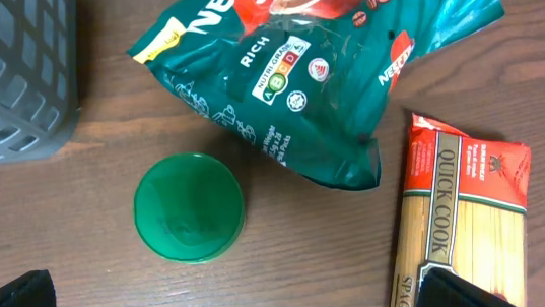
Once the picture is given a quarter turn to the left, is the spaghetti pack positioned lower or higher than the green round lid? higher
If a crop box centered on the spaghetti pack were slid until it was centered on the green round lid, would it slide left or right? left
